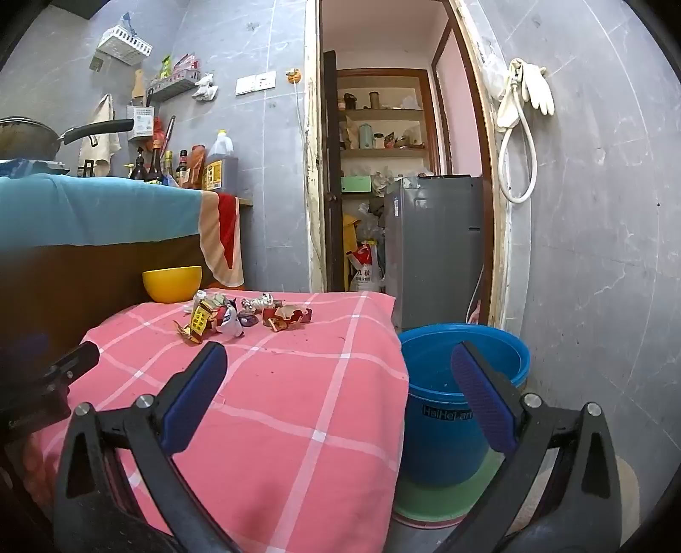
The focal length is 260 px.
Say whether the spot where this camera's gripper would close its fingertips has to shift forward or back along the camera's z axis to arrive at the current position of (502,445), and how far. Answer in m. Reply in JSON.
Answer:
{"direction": "back", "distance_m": 0.075}

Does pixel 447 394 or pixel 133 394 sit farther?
pixel 447 394

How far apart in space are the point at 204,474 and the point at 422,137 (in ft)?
7.987

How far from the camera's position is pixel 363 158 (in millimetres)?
2083

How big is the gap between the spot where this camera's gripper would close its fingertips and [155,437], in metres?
0.096

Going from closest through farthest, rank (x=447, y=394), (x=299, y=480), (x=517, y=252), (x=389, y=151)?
(x=299, y=480)
(x=447, y=394)
(x=517, y=252)
(x=389, y=151)

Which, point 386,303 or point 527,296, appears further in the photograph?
point 527,296

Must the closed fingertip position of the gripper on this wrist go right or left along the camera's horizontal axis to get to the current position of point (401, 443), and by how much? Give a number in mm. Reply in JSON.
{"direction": "right", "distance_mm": 56}

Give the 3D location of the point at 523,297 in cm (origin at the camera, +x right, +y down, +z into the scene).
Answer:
(74.4, 10.6, 84.0)

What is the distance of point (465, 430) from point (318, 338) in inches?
10.52

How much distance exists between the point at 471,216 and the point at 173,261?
128.7 centimetres

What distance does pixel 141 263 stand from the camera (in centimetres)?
43.2

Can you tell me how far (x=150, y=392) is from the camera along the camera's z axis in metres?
0.186

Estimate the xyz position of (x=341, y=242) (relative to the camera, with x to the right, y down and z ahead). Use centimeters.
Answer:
(3.6, -18.9, 174.5)

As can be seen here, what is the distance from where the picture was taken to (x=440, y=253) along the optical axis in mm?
1227

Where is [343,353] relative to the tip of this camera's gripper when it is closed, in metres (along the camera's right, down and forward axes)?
(0.007, 0.051, 0.138)

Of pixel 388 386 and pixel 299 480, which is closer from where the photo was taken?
pixel 299 480

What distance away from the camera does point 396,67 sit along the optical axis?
178.5 centimetres

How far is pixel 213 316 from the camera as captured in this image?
0.342m

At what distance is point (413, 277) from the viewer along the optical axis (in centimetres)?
125.5

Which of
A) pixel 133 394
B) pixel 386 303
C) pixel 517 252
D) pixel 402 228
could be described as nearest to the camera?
pixel 133 394

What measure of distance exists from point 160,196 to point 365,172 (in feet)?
6.205

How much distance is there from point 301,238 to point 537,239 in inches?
34.70

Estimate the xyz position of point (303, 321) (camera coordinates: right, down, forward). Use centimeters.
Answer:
(-4.7, 7.5, 37.5)

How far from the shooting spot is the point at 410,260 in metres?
1.242

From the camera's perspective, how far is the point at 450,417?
302mm

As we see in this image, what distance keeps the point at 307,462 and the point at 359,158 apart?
223.5cm
